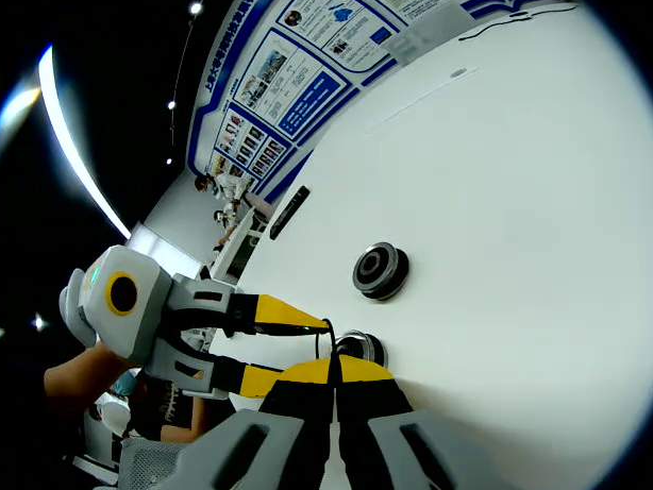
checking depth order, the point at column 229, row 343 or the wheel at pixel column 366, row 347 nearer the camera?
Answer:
wheel at pixel column 366, row 347
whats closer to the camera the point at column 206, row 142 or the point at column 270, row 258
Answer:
point at column 270, row 258
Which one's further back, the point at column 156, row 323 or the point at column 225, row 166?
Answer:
point at column 225, row 166
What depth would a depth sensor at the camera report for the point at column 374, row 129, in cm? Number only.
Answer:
44.3
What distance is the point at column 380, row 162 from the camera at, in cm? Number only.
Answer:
31.5
